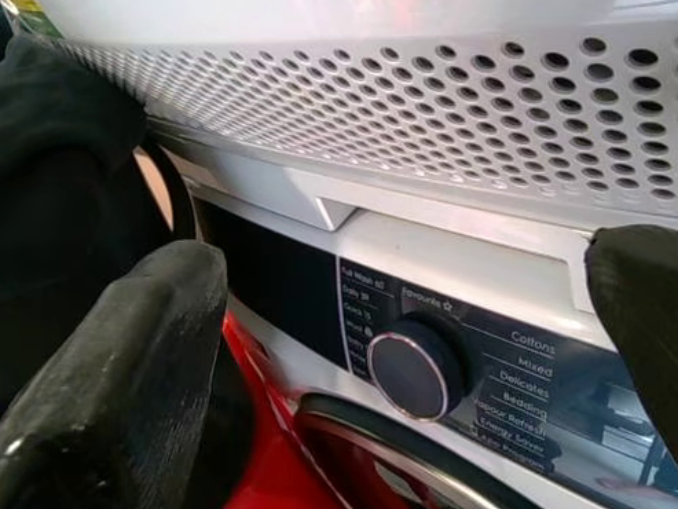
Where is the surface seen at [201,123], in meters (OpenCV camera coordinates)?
(-0.063, -0.060, 0.252)

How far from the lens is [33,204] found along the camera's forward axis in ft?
0.71

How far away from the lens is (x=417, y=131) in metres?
0.16

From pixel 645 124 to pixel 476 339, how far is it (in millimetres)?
138

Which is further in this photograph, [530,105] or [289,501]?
[289,501]

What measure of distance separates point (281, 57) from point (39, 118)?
125 mm

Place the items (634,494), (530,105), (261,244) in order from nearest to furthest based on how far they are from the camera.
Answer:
(530,105), (634,494), (261,244)

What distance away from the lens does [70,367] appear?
0.06m

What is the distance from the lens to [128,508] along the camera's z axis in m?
0.06

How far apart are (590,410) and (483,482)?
11.0cm

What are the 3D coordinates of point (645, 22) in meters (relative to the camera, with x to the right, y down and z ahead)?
(0.051, -0.039, 0.090)

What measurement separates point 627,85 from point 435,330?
0.16 metres

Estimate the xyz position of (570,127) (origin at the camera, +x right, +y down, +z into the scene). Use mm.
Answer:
(53, -29, 125)

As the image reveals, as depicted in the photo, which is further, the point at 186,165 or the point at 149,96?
the point at 186,165

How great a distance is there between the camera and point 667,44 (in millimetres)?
92

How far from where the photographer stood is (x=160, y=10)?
0.17 m

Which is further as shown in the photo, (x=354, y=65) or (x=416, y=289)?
(x=416, y=289)

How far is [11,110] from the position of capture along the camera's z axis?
22.5 cm

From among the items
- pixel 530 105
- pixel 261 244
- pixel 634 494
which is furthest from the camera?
pixel 261 244

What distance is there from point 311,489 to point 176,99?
344 millimetres

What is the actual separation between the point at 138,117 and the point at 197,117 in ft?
0.15

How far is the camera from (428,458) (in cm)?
31.7

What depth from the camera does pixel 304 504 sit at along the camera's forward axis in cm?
44.3
